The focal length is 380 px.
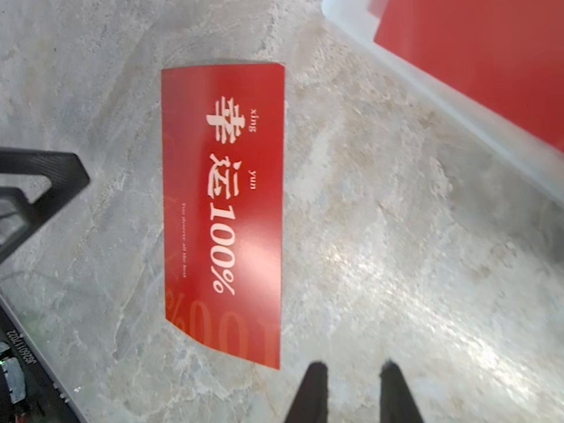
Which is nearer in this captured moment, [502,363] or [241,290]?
[502,363]

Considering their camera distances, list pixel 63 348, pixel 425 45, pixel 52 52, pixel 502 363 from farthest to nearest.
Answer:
pixel 63 348 → pixel 52 52 → pixel 502 363 → pixel 425 45

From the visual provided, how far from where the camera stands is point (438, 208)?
5.62 inches

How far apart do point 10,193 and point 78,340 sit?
22.2 cm

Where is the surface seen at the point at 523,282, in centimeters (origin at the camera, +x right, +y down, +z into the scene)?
(8.7, 2.5, 12.7)

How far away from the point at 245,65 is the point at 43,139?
221 millimetres

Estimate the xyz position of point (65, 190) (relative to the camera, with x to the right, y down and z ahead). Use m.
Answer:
(-0.096, -0.011, 0.200)

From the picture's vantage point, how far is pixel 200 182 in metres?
0.224

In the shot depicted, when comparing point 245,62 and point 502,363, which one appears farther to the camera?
point 245,62

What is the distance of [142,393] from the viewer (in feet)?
0.974

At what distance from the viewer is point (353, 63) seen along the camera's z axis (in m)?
0.156

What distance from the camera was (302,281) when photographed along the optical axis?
193 mm

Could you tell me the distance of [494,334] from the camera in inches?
5.37

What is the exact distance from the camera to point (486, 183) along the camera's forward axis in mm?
129

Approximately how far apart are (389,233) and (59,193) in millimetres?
151

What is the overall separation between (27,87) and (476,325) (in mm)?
370

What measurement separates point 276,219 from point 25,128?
10.55 inches

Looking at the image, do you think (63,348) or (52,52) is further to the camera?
(63,348)

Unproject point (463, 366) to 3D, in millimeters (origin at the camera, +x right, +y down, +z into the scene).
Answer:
(72, 57, 146)

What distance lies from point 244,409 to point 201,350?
0.041 meters

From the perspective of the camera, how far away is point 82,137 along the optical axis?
0.304 metres

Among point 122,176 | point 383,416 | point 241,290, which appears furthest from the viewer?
point 122,176

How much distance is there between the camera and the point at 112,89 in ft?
0.892
